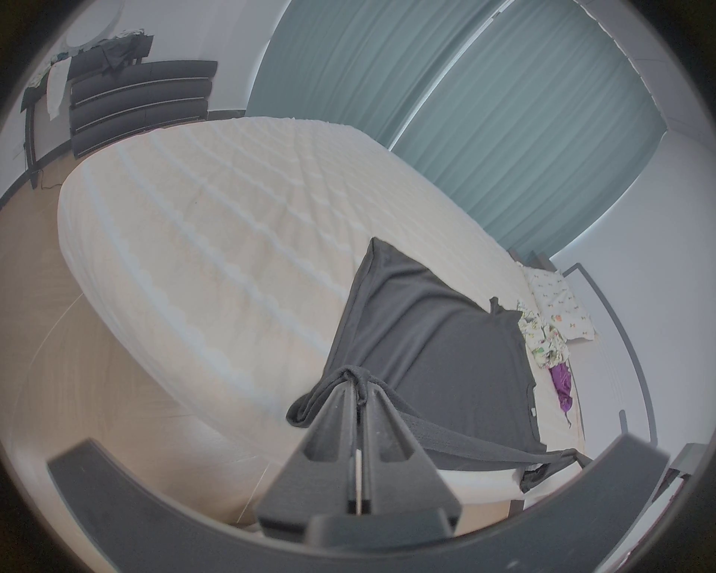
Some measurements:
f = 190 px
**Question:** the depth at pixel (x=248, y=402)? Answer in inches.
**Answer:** Somewhere near 5.4 in.

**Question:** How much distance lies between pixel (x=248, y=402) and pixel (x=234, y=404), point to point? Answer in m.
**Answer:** Roughly 0.012 m.

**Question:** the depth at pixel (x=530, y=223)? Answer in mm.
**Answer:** It's about 1319 mm away.

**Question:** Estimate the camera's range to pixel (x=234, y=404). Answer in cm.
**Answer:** Somewhere near 13.1 cm.

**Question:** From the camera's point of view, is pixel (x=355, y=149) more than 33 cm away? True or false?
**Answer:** True

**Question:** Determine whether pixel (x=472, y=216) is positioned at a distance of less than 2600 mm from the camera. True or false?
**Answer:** True

